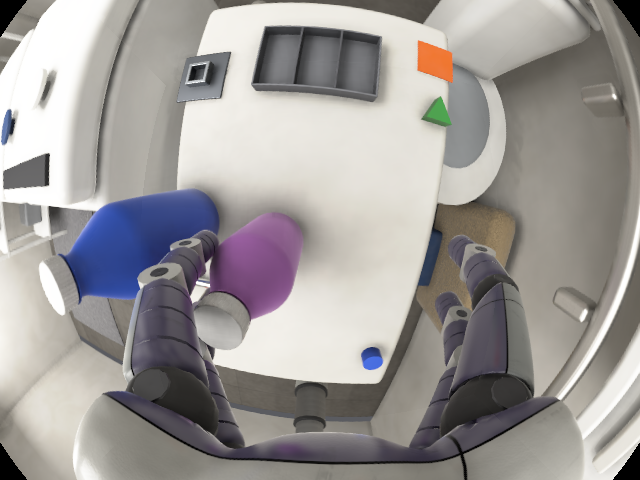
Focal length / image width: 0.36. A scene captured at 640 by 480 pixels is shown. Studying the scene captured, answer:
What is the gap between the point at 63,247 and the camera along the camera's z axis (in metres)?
1.190

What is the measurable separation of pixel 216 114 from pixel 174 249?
0.738 feet

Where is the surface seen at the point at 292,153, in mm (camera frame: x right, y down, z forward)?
(-36, -113, 282)

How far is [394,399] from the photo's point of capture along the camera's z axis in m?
1.343

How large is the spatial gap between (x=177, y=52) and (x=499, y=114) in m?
0.995

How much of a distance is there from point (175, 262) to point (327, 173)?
8.66 inches

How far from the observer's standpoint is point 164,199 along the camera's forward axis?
0.661ft

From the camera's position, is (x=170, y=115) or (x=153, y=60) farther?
(x=170, y=115)

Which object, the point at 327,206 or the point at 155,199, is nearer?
the point at 155,199

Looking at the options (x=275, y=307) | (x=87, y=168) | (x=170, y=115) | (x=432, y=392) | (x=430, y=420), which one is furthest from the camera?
(x=432, y=392)

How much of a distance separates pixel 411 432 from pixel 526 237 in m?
1.270

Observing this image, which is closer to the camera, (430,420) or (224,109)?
(430,420)

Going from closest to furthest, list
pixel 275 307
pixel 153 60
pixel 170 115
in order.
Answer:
pixel 275 307
pixel 153 60
pixel 170 115

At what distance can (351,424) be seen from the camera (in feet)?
5.307

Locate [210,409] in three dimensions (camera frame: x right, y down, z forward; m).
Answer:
(-0.031, 0.048, 0.047)

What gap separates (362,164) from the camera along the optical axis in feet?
0.935

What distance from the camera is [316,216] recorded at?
0.305 metres

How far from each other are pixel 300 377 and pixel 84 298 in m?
2.495

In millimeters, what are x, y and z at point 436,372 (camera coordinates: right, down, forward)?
(621, 706, 963)

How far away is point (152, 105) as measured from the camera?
372 mm

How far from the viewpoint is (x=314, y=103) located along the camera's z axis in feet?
0.862

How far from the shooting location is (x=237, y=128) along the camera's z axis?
0.271 meters

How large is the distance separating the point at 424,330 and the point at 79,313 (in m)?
3.296
